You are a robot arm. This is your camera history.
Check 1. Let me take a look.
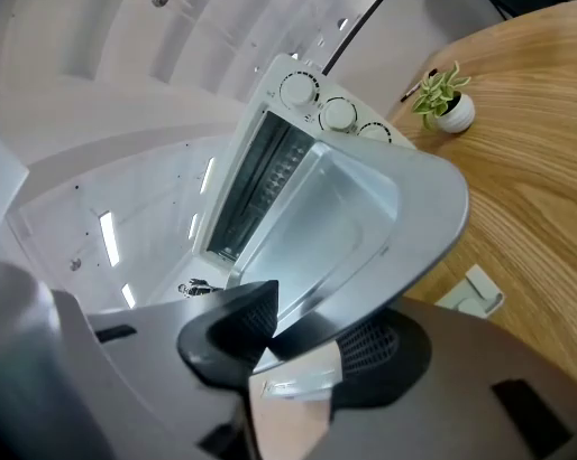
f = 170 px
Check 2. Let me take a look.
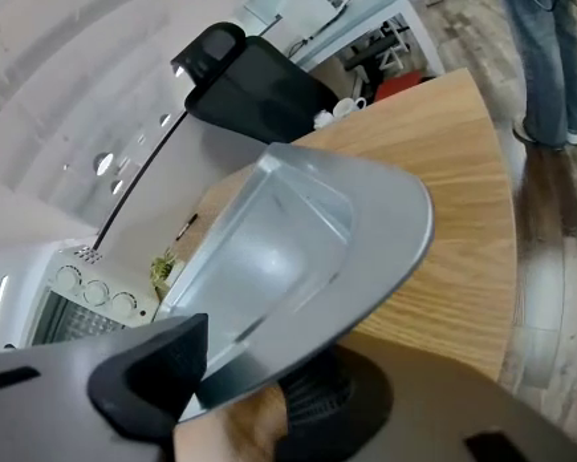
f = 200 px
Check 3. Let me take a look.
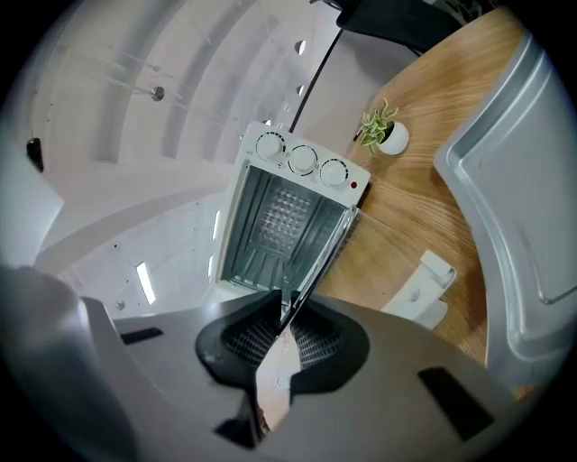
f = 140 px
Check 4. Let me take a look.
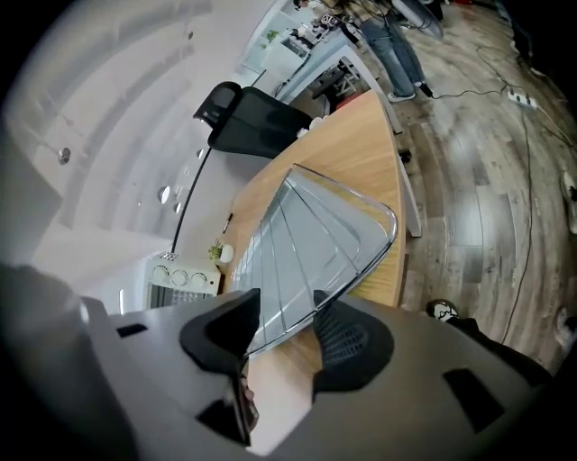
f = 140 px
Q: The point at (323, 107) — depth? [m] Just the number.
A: 1.37
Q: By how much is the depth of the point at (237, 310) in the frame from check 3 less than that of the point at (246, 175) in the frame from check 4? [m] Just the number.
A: 0.75
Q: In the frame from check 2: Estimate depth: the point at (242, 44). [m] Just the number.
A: 0.60
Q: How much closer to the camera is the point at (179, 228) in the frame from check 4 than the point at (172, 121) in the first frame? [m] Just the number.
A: 0.77
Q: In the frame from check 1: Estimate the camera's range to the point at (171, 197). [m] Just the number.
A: 4.13
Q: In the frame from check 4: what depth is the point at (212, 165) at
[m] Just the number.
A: 0.70
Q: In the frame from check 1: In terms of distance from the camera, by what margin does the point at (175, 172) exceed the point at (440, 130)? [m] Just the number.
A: 3.59
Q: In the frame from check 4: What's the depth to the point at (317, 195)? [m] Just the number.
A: 0.18
